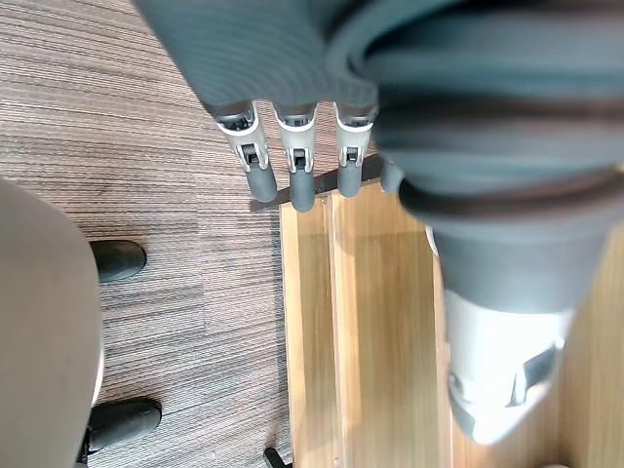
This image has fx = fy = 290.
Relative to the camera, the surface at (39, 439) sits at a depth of 14.4 cm.
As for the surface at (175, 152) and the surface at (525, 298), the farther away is the surface at (175, 152).
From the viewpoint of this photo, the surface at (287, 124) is 11.9 cm away.
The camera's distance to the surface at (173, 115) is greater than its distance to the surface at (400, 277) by 12.5 cm.
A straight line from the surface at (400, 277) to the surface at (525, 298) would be 35.1 cm long.
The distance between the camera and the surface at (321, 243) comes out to 56.2 cm.
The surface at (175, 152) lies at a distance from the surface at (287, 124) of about 48.8 cm.
